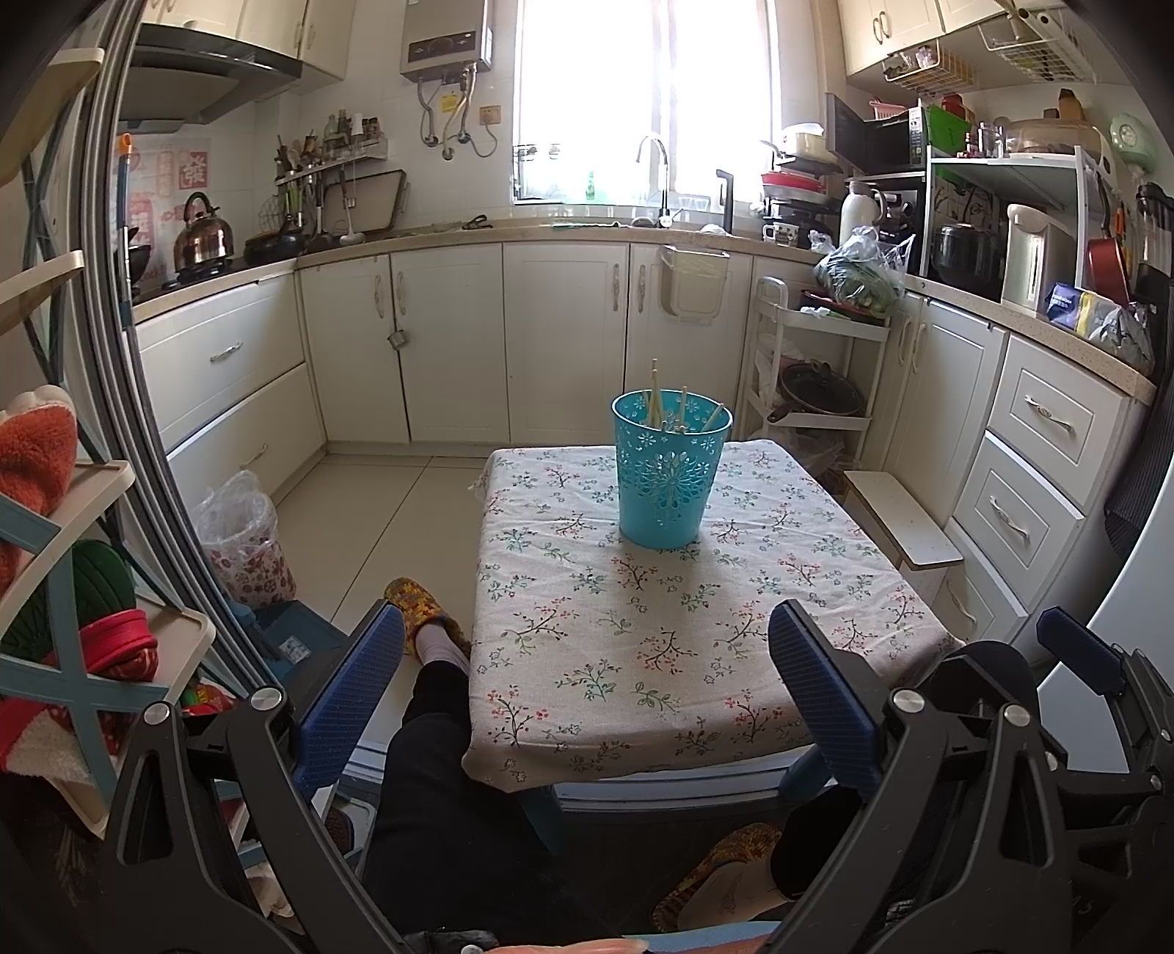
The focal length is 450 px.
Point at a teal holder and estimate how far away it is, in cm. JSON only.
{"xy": [672, 472], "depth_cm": 46.8}
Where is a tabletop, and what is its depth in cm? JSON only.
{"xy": [661, 646], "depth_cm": 39.8}
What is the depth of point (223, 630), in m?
0.47
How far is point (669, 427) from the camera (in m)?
0.54
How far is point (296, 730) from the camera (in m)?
0.06
